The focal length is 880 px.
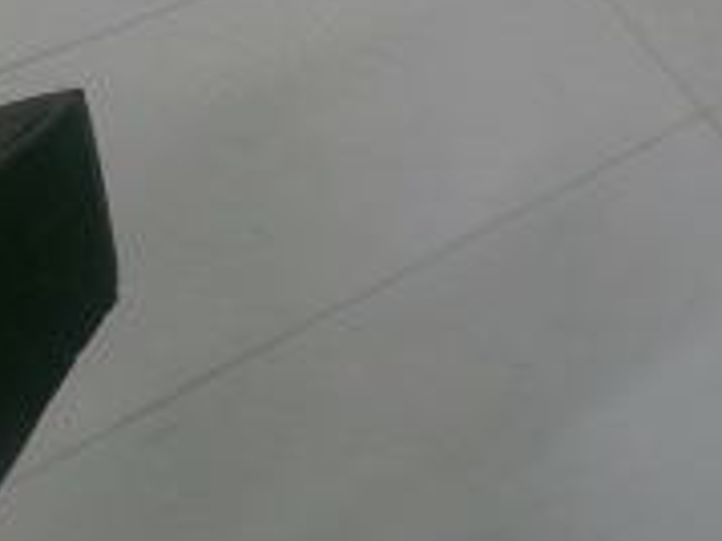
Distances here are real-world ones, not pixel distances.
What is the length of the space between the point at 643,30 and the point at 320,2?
0.09m

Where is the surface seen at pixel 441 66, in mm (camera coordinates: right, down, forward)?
(21, -52, 219)

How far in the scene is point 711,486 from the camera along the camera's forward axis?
17.5 centimetres

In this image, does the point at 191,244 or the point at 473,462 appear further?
the point at 191,244

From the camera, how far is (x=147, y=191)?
0.669 ft

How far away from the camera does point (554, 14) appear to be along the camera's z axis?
0.23m

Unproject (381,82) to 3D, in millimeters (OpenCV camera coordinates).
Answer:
(6, -47, 217)

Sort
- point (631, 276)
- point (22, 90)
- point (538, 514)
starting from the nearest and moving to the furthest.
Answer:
point (538, 514)
point (631, 276)
point (22, 90)

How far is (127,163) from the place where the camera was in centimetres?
20.7

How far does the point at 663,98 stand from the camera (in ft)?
0.71

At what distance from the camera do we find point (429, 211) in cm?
20.2

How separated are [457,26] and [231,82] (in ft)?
0.20

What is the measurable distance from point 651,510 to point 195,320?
101 millimetres

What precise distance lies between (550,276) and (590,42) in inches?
2.76

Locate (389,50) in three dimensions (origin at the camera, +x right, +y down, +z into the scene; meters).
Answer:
(0.008, -0.056, 0.221)

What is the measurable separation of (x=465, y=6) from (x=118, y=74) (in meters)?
0.09

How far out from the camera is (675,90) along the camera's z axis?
21.6 cm

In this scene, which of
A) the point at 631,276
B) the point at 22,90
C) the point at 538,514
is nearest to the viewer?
the point at 538,514

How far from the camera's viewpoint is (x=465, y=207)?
0.664 ft

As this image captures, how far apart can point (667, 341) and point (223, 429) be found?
9.6 centimetres

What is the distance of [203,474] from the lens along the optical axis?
0.18m

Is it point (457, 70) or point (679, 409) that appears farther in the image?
point (457, 70)

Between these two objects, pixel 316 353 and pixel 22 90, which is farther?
pixel 22 90
